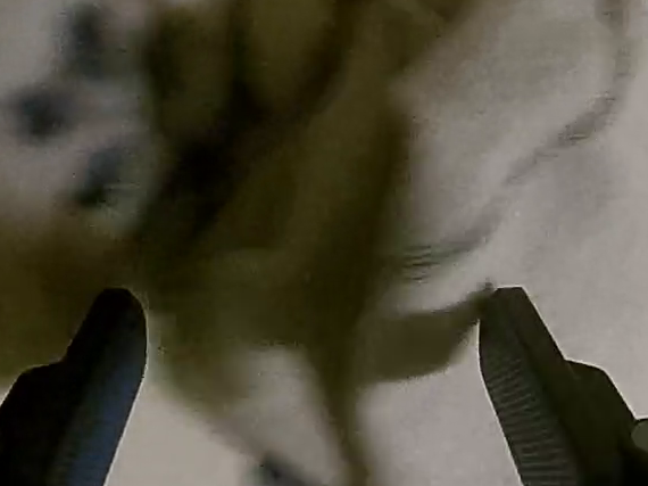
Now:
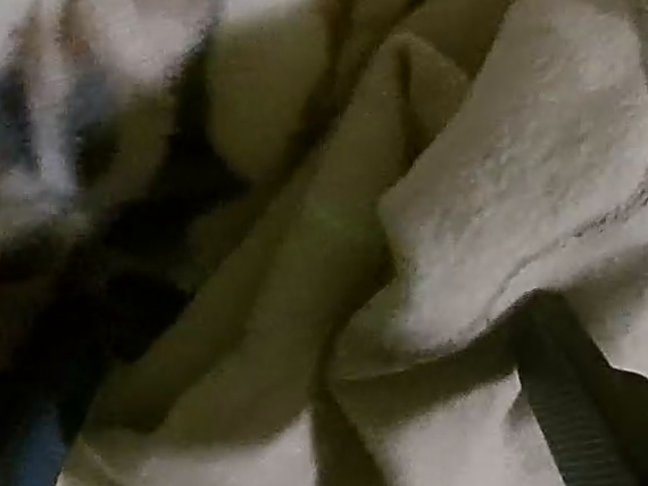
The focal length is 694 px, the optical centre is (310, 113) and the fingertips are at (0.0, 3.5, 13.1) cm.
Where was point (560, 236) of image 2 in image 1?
[524, 155]
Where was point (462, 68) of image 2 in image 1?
[441, 20]
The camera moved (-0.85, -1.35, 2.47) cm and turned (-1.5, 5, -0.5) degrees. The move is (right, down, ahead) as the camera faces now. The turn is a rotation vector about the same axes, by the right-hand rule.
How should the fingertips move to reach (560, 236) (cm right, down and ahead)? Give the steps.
In image 1: (524, 155)
Lens distortion: large, but it has little effect on this depth
Corrected for the turn = (524, 155) rotated by (1.5, -5, 0.5) degrees = (459, 138)
Disparity in x = 459 - 560 = -101 px
Pixels from centre = 459 - 310 = 149 px
Depth = (focal length * move right - pixels from centre * move ahead) / disparity = (694 * (-0.85) - 149 * 2.47) / (-101) = (-589.9 - 368.03) / (-101) = -957.93 / (-101) = 9.5 cm
Right of the camera ~ 3.6 cm
Down from the camera ~ 1.8 cm
From the fingertips = (right, down, depth) - fingertips = (3.6, 1.8, 9.5) - (0.0, 3.5, 13.1) = (3.6, -1.7, -3.6) cm
Between the fingers? no
